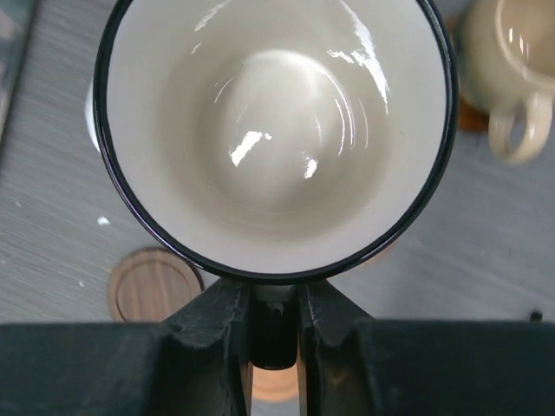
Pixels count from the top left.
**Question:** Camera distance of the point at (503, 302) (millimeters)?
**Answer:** 334 mm

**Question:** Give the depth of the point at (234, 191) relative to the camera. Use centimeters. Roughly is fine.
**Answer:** 12 cm

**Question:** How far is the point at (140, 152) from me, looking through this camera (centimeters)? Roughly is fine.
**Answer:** 10 cm

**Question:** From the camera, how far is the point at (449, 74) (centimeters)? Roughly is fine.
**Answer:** 9 cm

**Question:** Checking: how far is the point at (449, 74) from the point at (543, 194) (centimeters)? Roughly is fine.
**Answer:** 31 cm

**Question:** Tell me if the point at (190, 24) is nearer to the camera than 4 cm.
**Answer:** No

